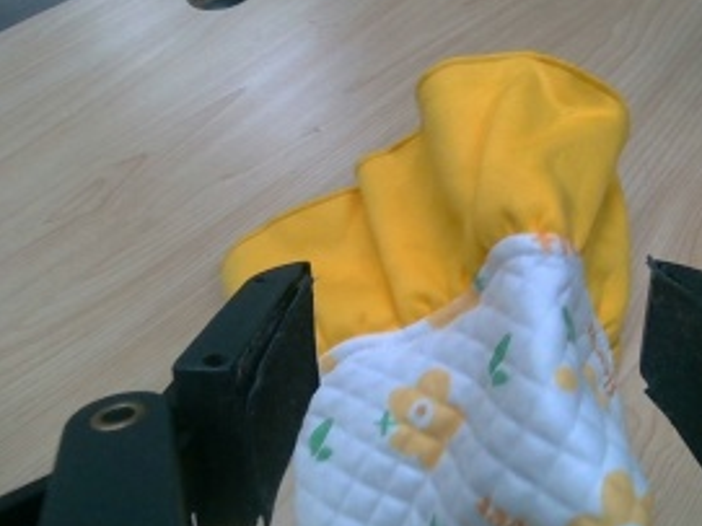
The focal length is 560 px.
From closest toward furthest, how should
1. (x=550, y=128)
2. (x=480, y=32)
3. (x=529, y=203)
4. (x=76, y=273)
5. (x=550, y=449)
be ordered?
1. (x=550, y=449)
2. (x=529, y=203)
3. (x=550, y=128)
4. (x=76, y=273)
5. (x=480, y=32)

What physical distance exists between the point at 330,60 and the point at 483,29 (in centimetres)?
10.0

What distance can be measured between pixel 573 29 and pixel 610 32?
0.074 ft

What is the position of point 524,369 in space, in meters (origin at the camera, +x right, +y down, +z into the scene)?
(0.045, 0.028, 0.141)

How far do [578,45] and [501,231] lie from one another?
0.237 meters

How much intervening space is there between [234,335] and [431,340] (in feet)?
0.389

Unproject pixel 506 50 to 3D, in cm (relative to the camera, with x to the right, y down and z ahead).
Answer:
(9.7, -13.2, 34.0)

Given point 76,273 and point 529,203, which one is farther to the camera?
point 76,273

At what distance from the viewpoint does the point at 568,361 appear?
0.139 m

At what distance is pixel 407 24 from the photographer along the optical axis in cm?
36.7

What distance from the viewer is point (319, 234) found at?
23.5 centimetres

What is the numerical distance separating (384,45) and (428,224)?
194 mm

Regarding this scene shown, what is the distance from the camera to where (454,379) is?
0.566 ft

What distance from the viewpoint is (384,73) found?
0.340 metres

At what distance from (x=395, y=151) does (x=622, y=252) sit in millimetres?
97

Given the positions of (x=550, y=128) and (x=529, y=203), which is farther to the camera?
(x=550, y=128)

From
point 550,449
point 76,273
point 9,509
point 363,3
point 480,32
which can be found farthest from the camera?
point 363,3

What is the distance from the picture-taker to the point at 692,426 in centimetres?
8.0

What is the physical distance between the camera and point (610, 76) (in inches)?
12.37

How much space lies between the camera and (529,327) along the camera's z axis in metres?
0.144

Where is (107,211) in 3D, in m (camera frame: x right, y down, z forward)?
(-0.122, -0.026, 0.302)

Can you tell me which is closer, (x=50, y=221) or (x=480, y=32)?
(x=50, y=221)

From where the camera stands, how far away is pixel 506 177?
0.531ft
